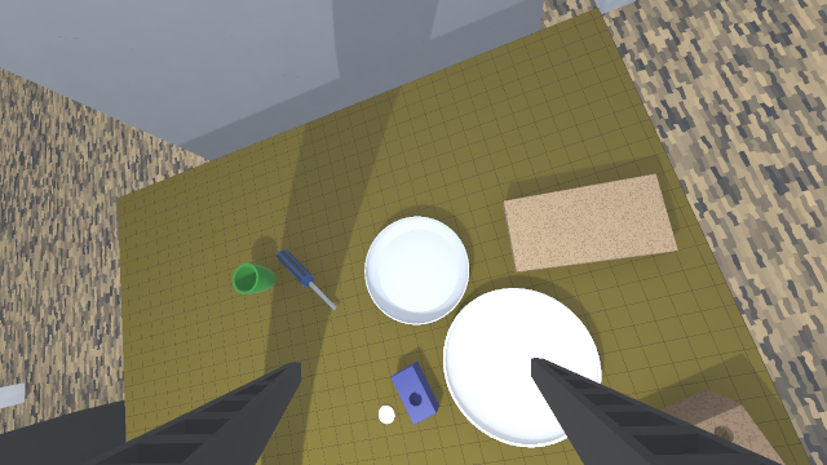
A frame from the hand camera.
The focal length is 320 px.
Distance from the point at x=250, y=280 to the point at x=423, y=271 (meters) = 0.289
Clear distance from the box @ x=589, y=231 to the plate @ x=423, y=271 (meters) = 0.060
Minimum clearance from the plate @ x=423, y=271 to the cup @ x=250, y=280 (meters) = 0.163
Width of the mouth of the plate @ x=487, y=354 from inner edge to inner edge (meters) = 0.187
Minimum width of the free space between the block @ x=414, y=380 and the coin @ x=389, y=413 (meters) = 0.028
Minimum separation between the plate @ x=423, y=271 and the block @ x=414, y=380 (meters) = 0.053
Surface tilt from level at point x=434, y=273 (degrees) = 0
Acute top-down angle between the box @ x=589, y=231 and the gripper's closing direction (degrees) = 6
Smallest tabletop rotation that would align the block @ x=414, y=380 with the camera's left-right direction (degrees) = 61
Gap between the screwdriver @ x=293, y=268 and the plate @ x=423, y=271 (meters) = 0.062
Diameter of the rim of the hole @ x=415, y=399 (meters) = 0.018
